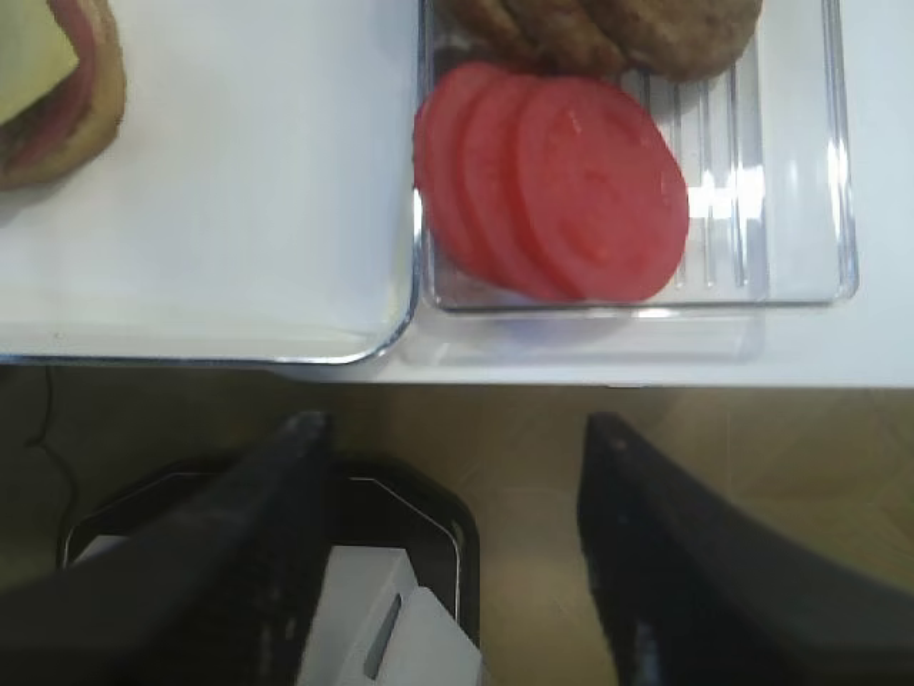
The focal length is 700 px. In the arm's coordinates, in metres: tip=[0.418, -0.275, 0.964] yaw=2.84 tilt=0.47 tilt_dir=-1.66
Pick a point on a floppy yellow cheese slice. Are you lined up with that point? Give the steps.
Floppy yellow cheese slice: pixel (36, 50)
Spot straight below the gripper: (495, 418)
Error right in the picture ≈ -0.152 m
Error up in the picture ≈ 0.124 m
Picture right, in the arm's axes = (cos(yaw), sin(yaw)) = (cos(2.84), sin(2.84)) = (-0.955, 0.297)
Picture up, in the arm's axes = (-sin(yaw), cos(yaw)) = (-0.297, -0.955)
Move = error right * picture right + error up * picture up = -0.152 * (-0.955, 0.297) + 0.124 * (-0.297, -0.955) = (0.108, -0.164) m
Goal = tip + move = (0.418, -0.275) + (0.108, -0.164) = (0.526, -0.439) m
Length of the move = sqrt(0.108^2 + (-0.164)^2) = 0.196 m
Lined up (within 0.02 m)? 0.196 >= 0.02, so no
